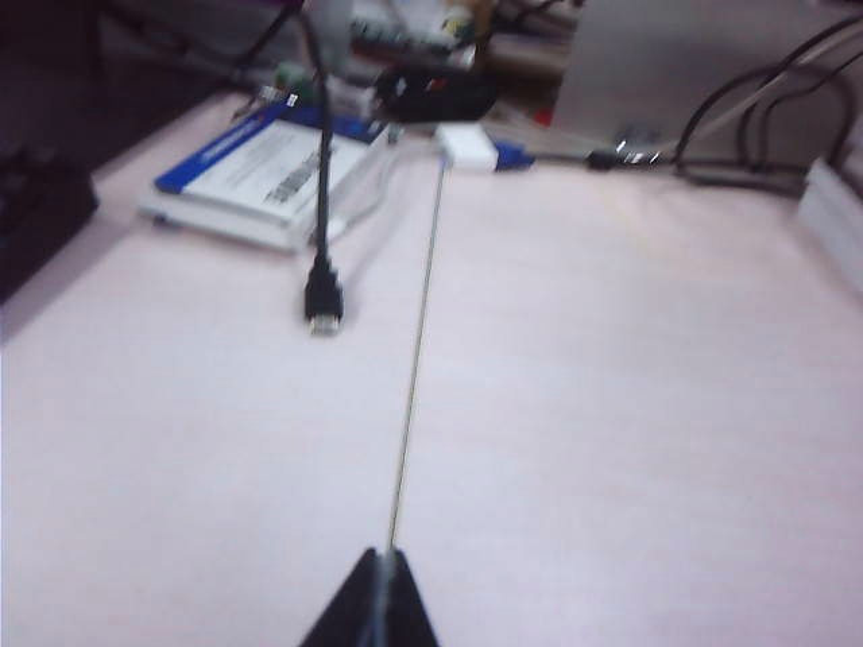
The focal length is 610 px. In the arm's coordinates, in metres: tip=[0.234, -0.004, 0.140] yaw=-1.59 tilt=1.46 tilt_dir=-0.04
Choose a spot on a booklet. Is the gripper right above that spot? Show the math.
Booklet: pixel (270, 170)
Going straight down, the gripper lands: below the picture
Offset right in the picture ≈ -0.097 m
Offset up in the picture ≈ 0.334 m
Picture right, in the arm's axes = (cos(yaw), sin(yaw)) = (cos(-1.59), sin(-1.59)) = (-0.019, -1.000)
Picture up, in the arm's axes = (-sin(yaw), cos(yaw)) = (1.000, -0.019)
Move = offset right × picture right + offset up × picture up = -0.097 × (-0.019, -1.000) + 0.334 × (1.000, -0.019) = (0.336, 0.091) m
Goal = tip + move = (0.234, -0.004) + (0.336, 0.091) = (0.570, 0.087) m
Distance to move = √(0.336² + 0.091²) = 0.348 m
Lined up (within 0.02 m)? 0.348 ≥ 0.02, so no
